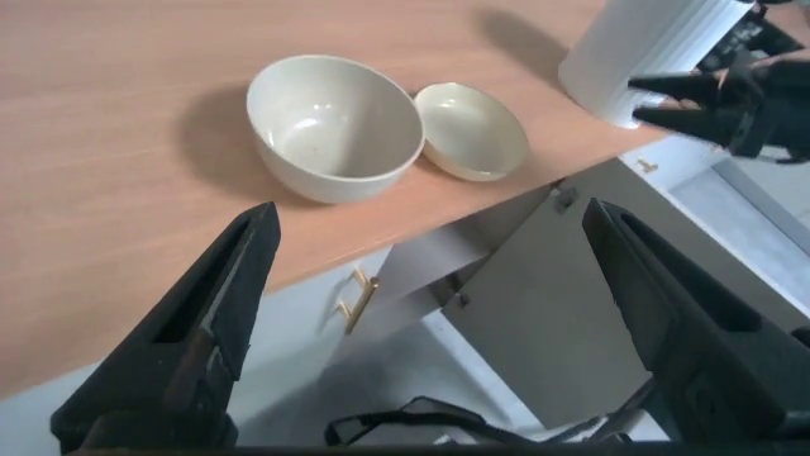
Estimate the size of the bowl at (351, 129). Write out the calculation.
Real span ~ 13.7 cm
Opposite edges: (253, 129), (422, 129)
Span in pixels = 422 - 253 = 169 px
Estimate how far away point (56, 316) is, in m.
0.235
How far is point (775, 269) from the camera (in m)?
1.943
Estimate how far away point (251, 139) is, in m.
0.361
